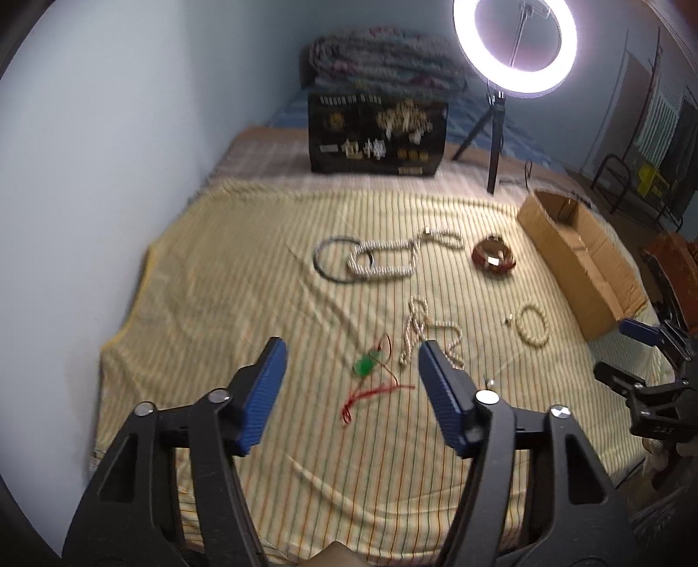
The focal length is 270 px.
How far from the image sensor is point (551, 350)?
252 millimetres

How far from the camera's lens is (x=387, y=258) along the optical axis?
0.327m

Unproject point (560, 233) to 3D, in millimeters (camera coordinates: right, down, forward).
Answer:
(298, -58, 292)

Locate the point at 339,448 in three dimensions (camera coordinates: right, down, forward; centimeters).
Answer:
(-0.9, 14.7, 19.5)

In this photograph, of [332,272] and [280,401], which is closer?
[280,401]

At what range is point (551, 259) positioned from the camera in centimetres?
32.4

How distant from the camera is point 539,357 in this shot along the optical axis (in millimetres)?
247

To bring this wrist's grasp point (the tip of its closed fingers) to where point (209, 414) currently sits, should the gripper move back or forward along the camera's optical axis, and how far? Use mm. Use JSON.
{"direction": "back", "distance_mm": 70}

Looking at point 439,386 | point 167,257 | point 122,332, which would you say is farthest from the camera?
point 167,257

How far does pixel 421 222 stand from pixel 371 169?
0.145 metres

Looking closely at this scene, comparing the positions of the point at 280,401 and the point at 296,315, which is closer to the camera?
the point at 280,401

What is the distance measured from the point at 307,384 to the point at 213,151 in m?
0.464

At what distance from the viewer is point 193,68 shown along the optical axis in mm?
290

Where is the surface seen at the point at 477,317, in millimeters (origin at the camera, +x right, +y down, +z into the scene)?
(145, 48, 279)

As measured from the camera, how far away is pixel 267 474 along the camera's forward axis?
0.569ft

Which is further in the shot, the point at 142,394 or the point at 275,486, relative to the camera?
the point at 142,394

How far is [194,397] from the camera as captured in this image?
206 mm

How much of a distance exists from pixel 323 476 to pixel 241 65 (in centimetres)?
73.0

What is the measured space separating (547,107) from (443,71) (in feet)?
3.608

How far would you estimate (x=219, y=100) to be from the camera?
405 millimetres

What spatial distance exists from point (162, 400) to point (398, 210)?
15.13 inches

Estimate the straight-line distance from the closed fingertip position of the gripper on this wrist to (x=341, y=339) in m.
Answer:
0.131

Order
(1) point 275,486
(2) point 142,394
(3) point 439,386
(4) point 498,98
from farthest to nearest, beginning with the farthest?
(4) point 498,98 > (2) point 142,394 > (1) point 275,486 > (3) point 439,386

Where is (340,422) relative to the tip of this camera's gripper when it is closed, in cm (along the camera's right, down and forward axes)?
(-0.7, 9.4, 7.9)

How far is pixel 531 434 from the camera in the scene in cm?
5.6

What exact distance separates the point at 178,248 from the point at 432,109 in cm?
44.5

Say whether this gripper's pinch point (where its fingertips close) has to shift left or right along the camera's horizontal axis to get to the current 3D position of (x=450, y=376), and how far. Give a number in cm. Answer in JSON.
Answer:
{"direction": "right", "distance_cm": 3.5}
